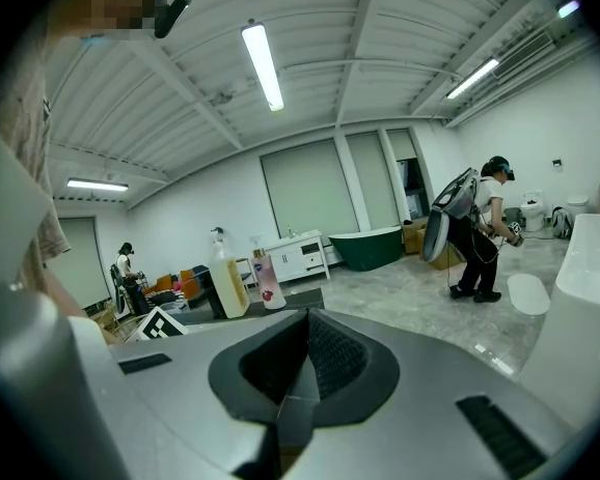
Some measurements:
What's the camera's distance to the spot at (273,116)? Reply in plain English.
I'd say 7.4ft.

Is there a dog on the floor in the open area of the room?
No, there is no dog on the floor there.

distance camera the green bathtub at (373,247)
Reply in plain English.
About 7.4ft.

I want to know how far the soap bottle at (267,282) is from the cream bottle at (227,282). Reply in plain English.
That's roughly 0.4ft.

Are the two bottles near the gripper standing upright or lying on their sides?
Both bottles are standing upright.

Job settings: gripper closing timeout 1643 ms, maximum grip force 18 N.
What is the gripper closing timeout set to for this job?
1643 ms

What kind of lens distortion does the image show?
Wide-angle fisheye distortion with dark corners

